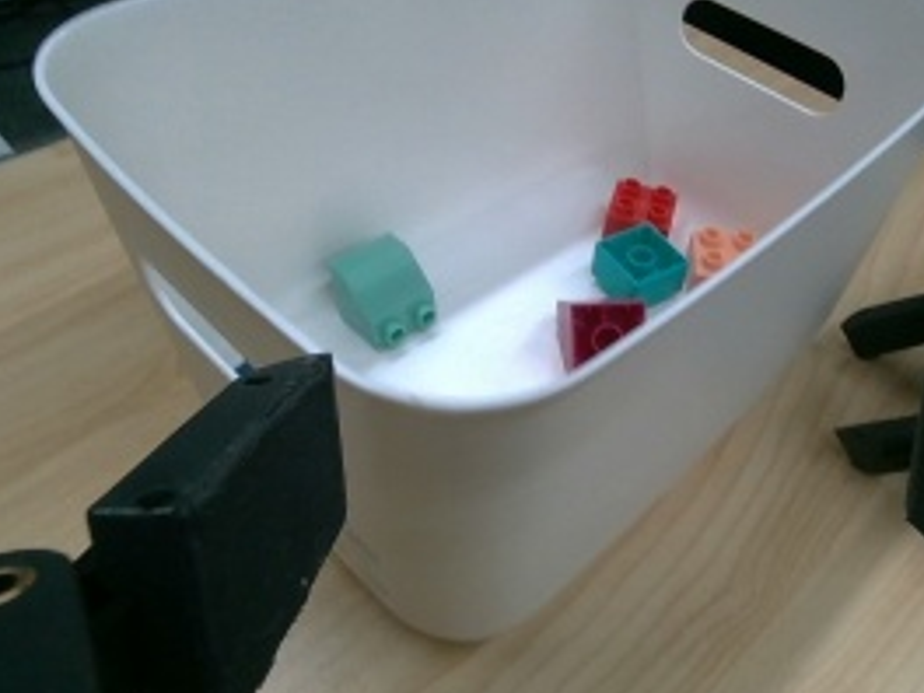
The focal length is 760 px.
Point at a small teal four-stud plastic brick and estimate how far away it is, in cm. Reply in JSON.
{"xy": [379, 285], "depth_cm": 30.8}
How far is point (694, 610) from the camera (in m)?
0.27
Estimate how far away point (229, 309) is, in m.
0.16
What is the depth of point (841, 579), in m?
0.28
